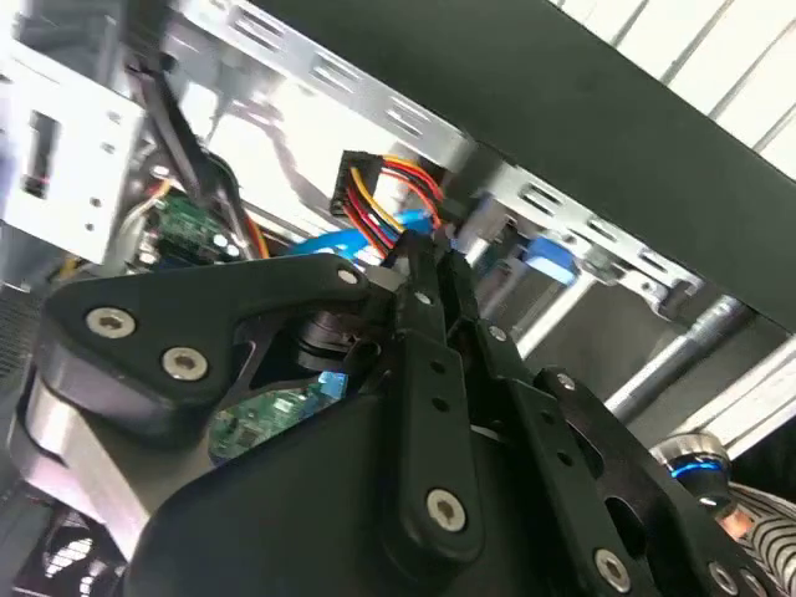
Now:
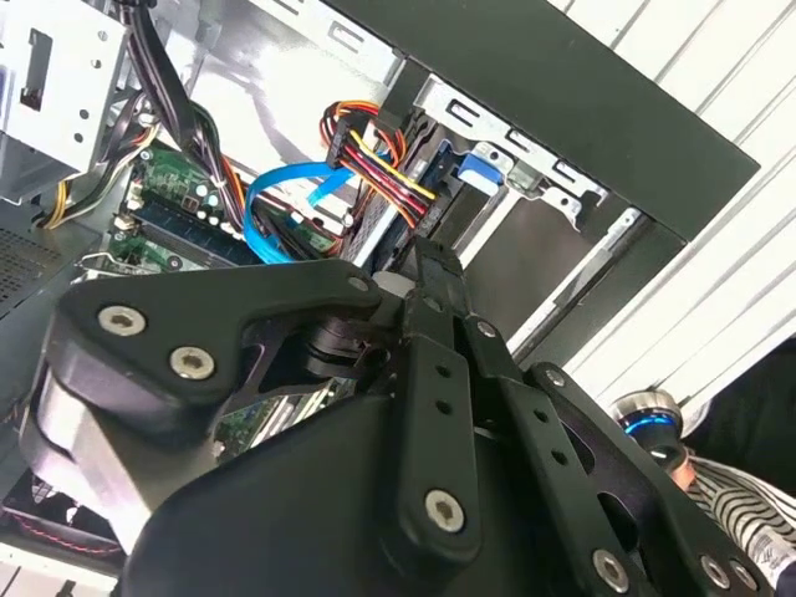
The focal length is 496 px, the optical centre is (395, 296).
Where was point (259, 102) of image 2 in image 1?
[279, 144]
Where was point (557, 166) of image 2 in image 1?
[645, 253]
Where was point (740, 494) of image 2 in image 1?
[779, 523]
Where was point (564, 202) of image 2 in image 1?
[645, 286]
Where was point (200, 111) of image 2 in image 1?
[218, 162]
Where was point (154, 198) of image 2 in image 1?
[170, 248]
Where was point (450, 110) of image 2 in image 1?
[524, 195]
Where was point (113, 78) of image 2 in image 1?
[128, 160]
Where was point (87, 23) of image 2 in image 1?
[97, 104]
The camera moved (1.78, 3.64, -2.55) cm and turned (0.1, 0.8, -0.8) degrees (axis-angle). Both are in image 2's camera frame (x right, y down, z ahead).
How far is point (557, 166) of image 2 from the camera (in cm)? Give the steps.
Same point in image 1: (645, 253)
Lens distortion: small
Without the rotation = (645, 253) rotated by (-0.1, -0.8, 0.8) degrees = (637, 258)
Disparity in y = 258 − 166 = 92 px
Pixels from centre = 258 − 296 = -38 px
Depth = (focal length × move down − pixels from centre × move ahead) ÷ disparity = (496 × 3.64 − (-38) × (-2.55)) ÷ 92 = (1805.44 − 96.9) ÷ 92 = 1708.54 ÷ 92 = 18.6 cm
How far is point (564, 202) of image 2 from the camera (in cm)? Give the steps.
Same point in image 1: (645, 286)
Lens distortion: small
Without the rotation = (645, 286) rotated by (-0.1, -0.8, 0.8) degrees = (636, 290)
Disparity in y = 290 − 202 = 88 px
Pixels from centre = 290 − 296 = -6 px
Depth = (focal length × move down − pixels from centre × move ahead) ÷ disparity = (496 × 3.64 − (-6) × (-2.55)) ÷ 88 = (1805.44 − 15.3) ÷ 88 = 1790.14 ÷ 88 = 20.3 cm
